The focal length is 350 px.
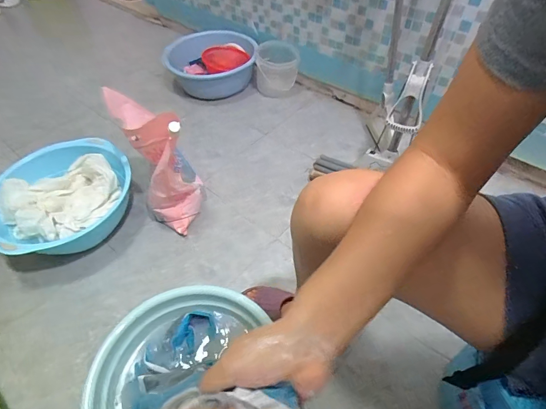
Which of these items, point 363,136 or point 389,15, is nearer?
point 389,15

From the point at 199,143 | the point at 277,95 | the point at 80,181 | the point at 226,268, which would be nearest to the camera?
the point at 226,268

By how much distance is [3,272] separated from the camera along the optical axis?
0.866 m

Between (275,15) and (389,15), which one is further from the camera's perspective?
(275,15)

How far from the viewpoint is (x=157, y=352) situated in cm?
65.4

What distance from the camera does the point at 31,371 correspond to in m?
0.719

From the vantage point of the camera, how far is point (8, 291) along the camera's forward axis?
0.823 m

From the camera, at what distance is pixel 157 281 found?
0.828 m

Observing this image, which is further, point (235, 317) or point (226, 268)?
point (226, 268)

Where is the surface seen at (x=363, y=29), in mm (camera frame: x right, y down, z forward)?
(272, -528, 1054)

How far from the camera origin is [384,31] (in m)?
1.040

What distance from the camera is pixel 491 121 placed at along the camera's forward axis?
10.86 inches

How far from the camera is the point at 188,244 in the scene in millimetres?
902

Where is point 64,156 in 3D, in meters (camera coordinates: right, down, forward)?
(-0.598, -0.137, 0.994)

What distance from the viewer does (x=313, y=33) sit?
1.216 meters

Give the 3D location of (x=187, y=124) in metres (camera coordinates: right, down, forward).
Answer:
(-0.309, -0.288, 1.254)

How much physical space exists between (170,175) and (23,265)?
0.448 m

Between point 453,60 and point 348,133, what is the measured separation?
365mm

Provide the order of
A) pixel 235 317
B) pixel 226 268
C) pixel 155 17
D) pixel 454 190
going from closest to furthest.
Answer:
pixel 454 190
pixel 235 317
pixel 226 268
pixel 155 17

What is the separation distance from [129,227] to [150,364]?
446mm

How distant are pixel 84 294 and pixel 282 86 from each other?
3.160ft

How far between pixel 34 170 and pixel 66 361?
55.3 cm

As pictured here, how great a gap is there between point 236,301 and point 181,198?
0.339 metres
